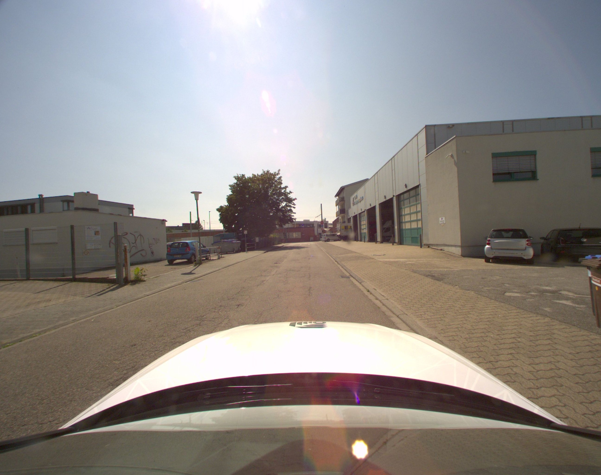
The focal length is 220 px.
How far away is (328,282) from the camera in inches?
299

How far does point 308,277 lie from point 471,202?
1058cm

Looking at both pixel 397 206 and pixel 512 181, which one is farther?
pixel 397 206

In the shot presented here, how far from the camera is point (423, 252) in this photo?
14090mm

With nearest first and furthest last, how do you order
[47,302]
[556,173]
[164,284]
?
[47,302]
[164,284]
[556,173]

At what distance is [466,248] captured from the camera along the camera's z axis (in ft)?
41.7

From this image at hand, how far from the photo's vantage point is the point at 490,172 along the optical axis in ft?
41.3

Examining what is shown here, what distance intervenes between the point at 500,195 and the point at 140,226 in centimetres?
2339

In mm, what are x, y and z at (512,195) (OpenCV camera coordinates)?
(11667, -2254, 12605)

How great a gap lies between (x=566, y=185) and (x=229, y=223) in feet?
117

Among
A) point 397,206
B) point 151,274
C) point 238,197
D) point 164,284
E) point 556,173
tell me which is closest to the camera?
point 164,284

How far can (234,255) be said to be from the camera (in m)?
20.1

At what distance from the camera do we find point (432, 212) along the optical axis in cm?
1548

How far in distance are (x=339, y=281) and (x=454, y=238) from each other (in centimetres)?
953

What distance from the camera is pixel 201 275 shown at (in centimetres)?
1032

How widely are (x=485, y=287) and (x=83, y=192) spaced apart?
1929 centimetres

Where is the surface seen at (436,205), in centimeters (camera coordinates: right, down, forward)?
(876, -200, 1501)

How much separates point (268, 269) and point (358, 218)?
97.4 ft

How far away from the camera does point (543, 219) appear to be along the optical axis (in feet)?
41.2

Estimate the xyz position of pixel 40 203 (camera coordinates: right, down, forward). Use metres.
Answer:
(-49.90, -6.01, 42.47)

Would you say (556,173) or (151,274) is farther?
(556,173)

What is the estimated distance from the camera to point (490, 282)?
5.84m

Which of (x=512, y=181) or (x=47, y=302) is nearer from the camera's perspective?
(x=47, y=302)
